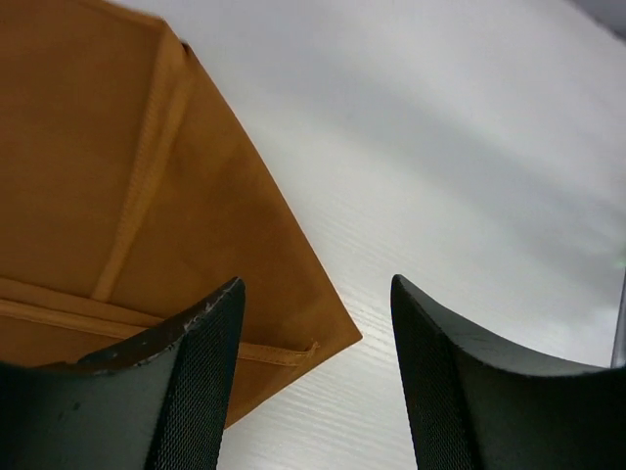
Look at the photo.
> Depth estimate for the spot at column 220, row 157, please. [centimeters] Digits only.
24.9
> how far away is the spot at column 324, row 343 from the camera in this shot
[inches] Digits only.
9.6
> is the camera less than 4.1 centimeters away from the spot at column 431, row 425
no
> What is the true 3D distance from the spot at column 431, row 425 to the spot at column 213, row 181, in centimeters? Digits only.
19.4
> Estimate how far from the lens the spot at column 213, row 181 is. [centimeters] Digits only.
24.3
